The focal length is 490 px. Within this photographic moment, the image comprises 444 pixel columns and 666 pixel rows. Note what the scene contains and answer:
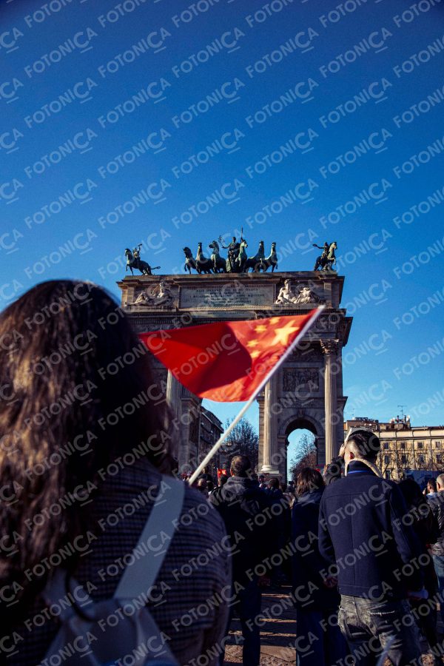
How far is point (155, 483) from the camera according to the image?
132cm

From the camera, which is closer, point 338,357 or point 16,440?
point 16,440

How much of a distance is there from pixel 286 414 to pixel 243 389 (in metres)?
28.2

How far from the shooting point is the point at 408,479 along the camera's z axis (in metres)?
6.09

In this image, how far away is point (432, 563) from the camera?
20.8ft

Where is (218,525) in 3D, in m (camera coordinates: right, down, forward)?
(-0.01, 0.56, 1.43)

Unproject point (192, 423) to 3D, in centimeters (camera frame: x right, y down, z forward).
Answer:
(-204, 617, 3347)

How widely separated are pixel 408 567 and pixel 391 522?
0.32 meters

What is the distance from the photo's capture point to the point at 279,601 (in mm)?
9242

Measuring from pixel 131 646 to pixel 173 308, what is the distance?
32.9 m

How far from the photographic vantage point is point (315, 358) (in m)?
32.5

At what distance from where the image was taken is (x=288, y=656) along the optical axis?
607 centimetres

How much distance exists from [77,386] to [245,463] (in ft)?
14.9

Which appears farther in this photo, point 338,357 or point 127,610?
point 338,357

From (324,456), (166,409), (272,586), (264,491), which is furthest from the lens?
(324,456)

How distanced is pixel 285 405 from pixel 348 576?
2782cm

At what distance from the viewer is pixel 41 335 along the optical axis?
4.33 feet

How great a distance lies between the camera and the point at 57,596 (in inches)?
42.8

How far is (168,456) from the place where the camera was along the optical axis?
147cm

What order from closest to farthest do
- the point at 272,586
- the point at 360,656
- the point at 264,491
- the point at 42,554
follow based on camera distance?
the point at 42,554 → the point at 360,656 → the point at 264,491 → the point at 272,586

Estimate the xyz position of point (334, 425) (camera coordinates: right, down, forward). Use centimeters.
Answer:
(669, 550, 2934)

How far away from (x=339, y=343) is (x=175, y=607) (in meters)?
32.1

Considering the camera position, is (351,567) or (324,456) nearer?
(351,567)
